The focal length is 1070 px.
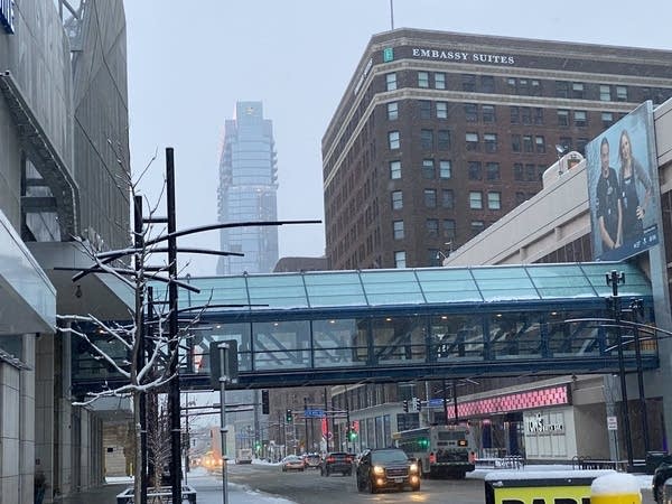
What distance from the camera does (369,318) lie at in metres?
50.3

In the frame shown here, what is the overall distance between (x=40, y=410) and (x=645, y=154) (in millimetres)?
30383

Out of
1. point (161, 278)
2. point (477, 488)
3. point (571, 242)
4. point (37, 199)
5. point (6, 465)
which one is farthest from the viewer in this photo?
point (571, 242)

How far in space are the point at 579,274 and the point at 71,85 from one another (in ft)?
102

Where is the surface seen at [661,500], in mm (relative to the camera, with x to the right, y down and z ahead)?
(5723, 4364, 18766)

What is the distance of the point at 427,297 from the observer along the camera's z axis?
51.4 metres

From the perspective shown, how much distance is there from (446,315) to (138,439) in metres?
33.8

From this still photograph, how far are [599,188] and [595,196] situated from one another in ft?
2.50

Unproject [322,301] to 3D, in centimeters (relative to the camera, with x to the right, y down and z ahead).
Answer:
(-66, 236, 5053)

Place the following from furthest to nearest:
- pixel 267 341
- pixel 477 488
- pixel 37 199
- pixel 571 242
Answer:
pixel 571 242 > pixel 267 341 > pixel 477 488 > pixel 37 199

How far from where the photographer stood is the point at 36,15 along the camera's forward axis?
26.7 meters

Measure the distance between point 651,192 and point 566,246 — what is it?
1339 centimetres

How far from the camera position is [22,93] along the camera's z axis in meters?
24.0

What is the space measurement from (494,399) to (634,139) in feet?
99.9

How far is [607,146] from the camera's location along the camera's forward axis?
55594mm

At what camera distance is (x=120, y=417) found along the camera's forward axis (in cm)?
6469

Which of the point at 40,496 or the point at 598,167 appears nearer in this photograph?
the point at 40,496

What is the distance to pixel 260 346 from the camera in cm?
4941

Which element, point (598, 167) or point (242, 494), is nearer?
point (242, 494)

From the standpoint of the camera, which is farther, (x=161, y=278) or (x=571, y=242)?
(x=571, y=242)

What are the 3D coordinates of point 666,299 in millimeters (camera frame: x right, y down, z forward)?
(15753, 2266, 50781)

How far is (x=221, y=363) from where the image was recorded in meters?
17.2

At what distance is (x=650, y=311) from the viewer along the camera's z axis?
5241 centimetres
